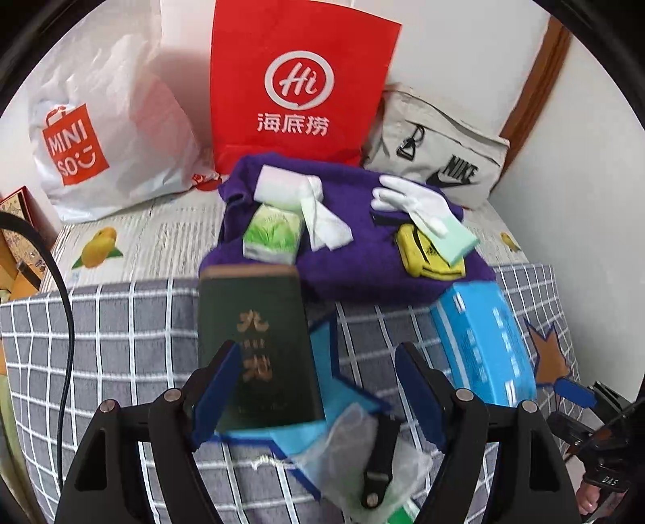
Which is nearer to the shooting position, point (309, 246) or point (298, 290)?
point (298, 290)

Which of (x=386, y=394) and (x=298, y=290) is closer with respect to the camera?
(x=298, y=290)

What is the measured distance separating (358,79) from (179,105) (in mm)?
254

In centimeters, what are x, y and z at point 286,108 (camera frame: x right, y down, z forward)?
(-4.2, -22.4, 26.6)

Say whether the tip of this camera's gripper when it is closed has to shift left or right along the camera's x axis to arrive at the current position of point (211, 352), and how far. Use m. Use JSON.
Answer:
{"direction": "left", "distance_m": 0.069}

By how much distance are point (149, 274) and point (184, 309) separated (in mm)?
74

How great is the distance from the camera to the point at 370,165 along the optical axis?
0.392m

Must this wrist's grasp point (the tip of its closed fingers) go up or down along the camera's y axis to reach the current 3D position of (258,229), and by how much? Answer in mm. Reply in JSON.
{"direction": "up", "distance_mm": 85}

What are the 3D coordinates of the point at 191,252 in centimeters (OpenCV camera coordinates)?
(-14.4, -3.1, 25.4)

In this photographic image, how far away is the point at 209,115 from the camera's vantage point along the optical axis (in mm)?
276

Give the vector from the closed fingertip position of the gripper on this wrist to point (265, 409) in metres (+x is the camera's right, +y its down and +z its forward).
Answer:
(-0.032, 0.044, 0.003)

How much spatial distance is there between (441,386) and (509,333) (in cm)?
21.2

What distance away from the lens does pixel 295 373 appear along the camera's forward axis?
0.494ft

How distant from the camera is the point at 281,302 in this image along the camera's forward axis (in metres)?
0.175

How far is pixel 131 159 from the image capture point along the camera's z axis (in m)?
0.194

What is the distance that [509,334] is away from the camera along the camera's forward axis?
0.206m

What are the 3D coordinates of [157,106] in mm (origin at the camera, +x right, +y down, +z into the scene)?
(-182, -196, 181)

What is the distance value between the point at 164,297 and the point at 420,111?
0.433 metres

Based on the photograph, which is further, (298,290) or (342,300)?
(342,300)

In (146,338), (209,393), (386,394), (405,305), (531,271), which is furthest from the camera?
(531,271)

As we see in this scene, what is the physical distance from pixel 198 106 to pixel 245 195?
0.622ft

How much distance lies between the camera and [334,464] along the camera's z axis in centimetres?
16.7

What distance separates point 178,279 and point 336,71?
0.303 meters

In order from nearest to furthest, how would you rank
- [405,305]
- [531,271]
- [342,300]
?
1. [342,300]
2. [405,305]
3. [531,271]

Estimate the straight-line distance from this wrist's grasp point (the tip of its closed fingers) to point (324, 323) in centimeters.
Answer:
10.9

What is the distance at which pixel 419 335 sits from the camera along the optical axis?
0.838 feet

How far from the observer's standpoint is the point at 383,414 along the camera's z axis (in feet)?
0.655
